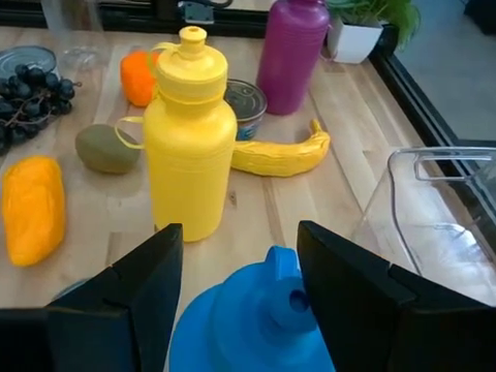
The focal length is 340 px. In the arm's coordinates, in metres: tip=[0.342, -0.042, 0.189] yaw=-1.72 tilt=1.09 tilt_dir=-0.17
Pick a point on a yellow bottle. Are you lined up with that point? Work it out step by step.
Yellow bottle: pixel (190, 124)
Spot straight below the gripper: below the image
Gap right in the image ≈ -0.026 m
Gap up in the image ≈ 0.128 m
Image right, in the arm's axes = (cos(yaw), sin(yaw)) = (cos(-1.72), sin(-1.72)) = (-0.149, -0.989)
Image up, in the arm's axes = (-sin(yaw), cos(yaw)) = (0.989, -0.149)
Move = gap right * image right + gap up * image up = -0.026 * (-0.149, -0.989) + 0.128 * (0.989, -0.149) = (0.130, 0.007) m
Goal = tip + move = (0.342, -0.042) + (0.130, 0.007) = (0.472, -0.035) m
Distance to move = sqrt(0.130^2 + 0.007^2) = 0.130 m
Lined up (within 0.02 m)? 0.130 >= 0.02, so no
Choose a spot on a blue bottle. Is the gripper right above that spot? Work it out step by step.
Blue bottle: pixel (248, 331)
Spot straight below the gripper: below the image
Gap right in the image ≈ 0.002 m
Gap up in the image ≈ -0.021 m (as if seen from straight overhead; perspective puts the point's pixel above the landing spot)
Image right, in the arm's axes = (cos(yaw), sin(yaw)) = (cos(-1.72), sin(-1.72)) = (-0.149, -0.989)
Image up, in the arm's axes = (-sin(yaw), cos(yaw)) = (0.989, -0.149)
Move = gap right * image right + gap up * image up = 0.002 * (-0.149, -0.989) + (-0.021) * (0.989, -0.149) = (-0.021, 0.001) m
Goal = tip + move = (0.342, -0.042) + (-0.021, 0.001) = (0.321, -0.041) m
Distance to move = sqrt((-0.021)^2 + 0.001^2) = 0.021 m
Lined up (within 0.02 m)? 0.021 >= 0.02, so no
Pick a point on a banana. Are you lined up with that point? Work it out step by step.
Banana: pixel (273, 159)
Spot straight below the gripper: below the image
Gap right in the image ≈ 0.060 m
Gap up in the image ≈ 0.214 m
Image right, in the arm's axes = (cos(yaw), sin(yaw)) = (cos(-1.72), sin(-1.72)) = (-0.149, -0.989)
Image up, in the arm's axes = (-sin(yaw), cos(yaw)) = (0.989, -0.149)
Move = gap right * image right + gap up * image up = 0.060 * (-0.149, -0.989) + 0.214 * (0.989, -0.149) = (0.203, -0.091) m
Goal = tip + move = (0.342, -0.042) + (0.203, -0.091) = (0.545, -0.133) m
Distance to move = sqrt(0.203^2 + (-0.091)^2) = 0.222 m
Lined up (within 0.02 m)? 0.222 >= 0.02, so no
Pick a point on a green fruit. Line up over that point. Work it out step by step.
Green fruit: pixel (107, 156)
Spot straight below the gripper: below the image
Gap right in the image ≈ -0.119 m
Gap up in the image ≈ 0.197 m
Image right, in the arm's axes = (cos(yaw), sin(yaw)) = (cos(-1.72), sin(-1.72)) = (-0.149, -0.989)
Image up, in the arm's axes = (-sin(yaw), cos(yaw)) = (0.989, -0.149)
Move = gap right * image right + gap up * image up = -0.119 * (-0.149, -0.989) + 0.197 * (0.989, -0.149) = (0.213, 0.088) m
Goal = tip + move = (0.342, -0.042) + (0.213, 0.088) = (0.555, 0.046) m
Distance to move = sqrt(0.213^2 + 0.088^2) = 0.230 m
Lined up before moving (within 0.02 m)? 0.230 >= 0.02, so no
